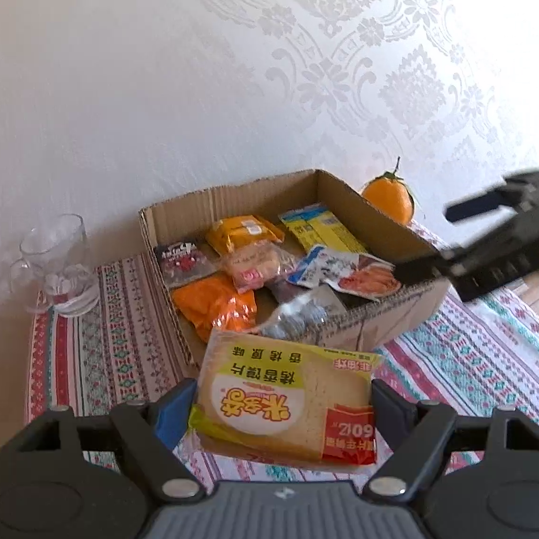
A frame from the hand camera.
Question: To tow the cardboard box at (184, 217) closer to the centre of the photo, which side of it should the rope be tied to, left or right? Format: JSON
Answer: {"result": "right"}

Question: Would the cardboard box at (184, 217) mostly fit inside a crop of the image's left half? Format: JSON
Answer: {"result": "yes"}

